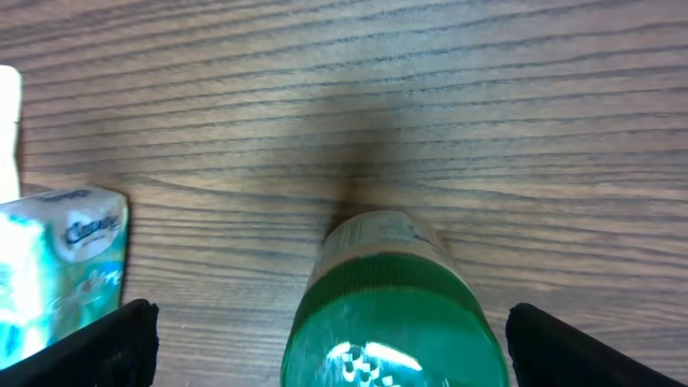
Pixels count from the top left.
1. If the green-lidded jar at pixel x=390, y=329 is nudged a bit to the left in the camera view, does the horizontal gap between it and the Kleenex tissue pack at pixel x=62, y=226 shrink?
yes
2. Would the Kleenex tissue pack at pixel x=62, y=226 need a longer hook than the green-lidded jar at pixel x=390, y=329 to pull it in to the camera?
yes
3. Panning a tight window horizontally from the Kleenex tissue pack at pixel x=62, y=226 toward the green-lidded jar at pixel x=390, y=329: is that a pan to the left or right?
right
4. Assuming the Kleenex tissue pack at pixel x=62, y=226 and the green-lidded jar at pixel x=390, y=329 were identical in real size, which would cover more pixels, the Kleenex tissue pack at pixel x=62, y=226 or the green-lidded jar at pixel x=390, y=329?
the green-lidded jar
